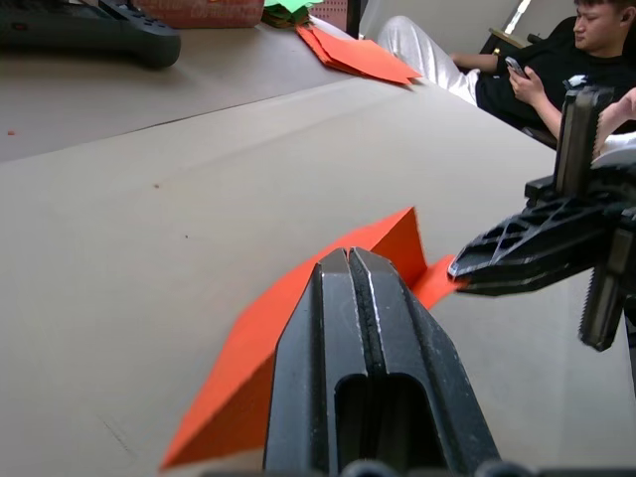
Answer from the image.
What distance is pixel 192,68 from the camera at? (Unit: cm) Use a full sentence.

Relative to the camera, pixel 192,68 sits at a depth of 39.3 centimeters.

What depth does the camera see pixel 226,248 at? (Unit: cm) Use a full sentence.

From the viewpoint of this photo, pixel 226,248 is 23.0 centimeters away.

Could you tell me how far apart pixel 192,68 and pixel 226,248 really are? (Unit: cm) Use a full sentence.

In the real scene, pixel 192,68 and pixel 226,248 are separated by 25.3 centimeters, point to point.

